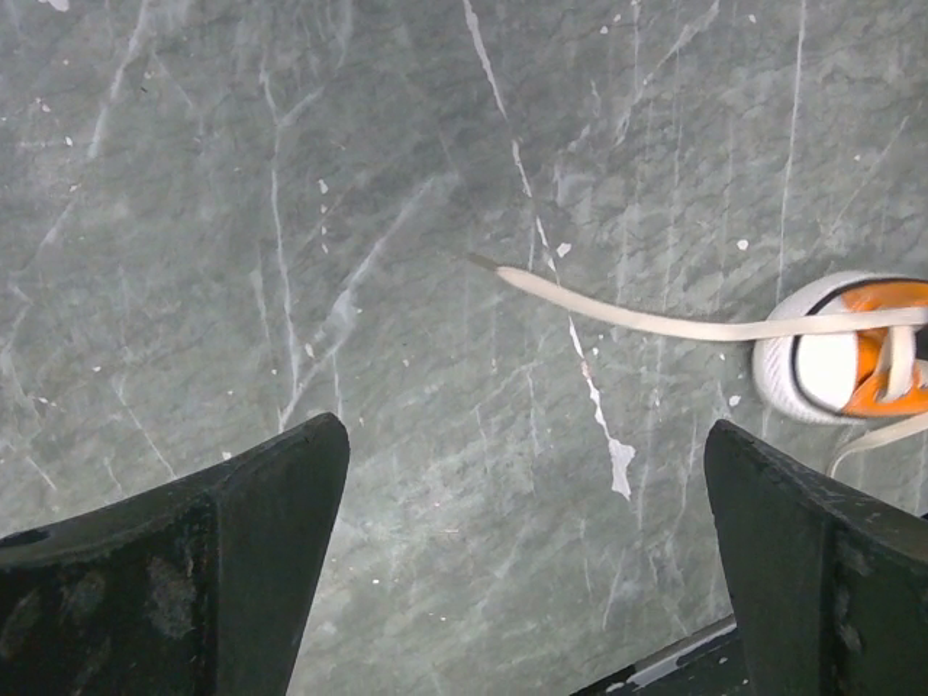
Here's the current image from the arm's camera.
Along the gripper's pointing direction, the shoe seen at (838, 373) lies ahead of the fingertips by 13.0 centimeters.
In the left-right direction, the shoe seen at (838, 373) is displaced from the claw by 16.5 centimeters right.
